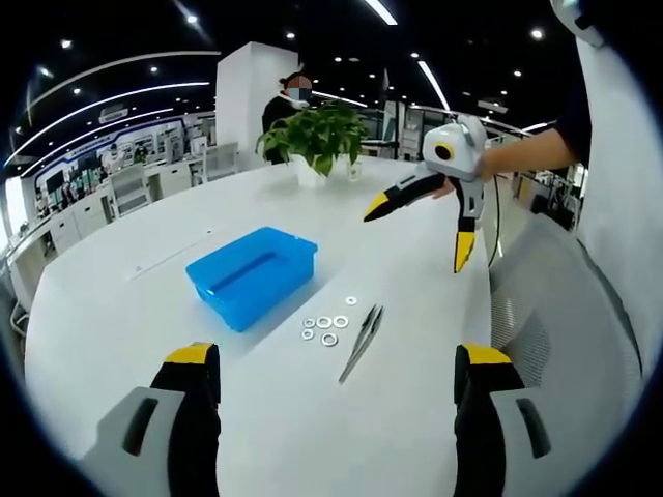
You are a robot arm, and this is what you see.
Input: Range to the tweezers at pixel (363, 341)? Answer in centimeters. No need to be exact.
Output: 24
Input: Which is closer to where the photo was taken from, pixel (231, 203) or pixel (484, 276)?
Output: pixel (484, 276)
Input: From this vantage point, how far off is pixel (445, 105)? Answer in centimeters. No need to be exact.
Output: 424
Input: How far is pixel (460, 287) from me, looking through this camera? Answer in centimeters. No need to be exact.
Output: 32
